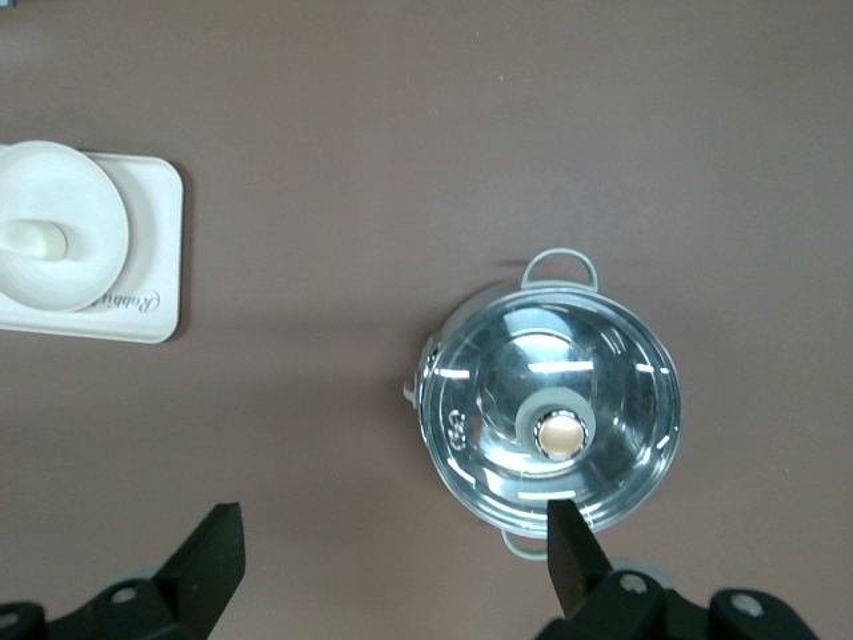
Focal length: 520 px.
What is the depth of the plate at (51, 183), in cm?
62.1
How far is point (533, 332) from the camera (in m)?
0.558
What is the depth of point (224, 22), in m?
0.588
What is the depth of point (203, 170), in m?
0.607
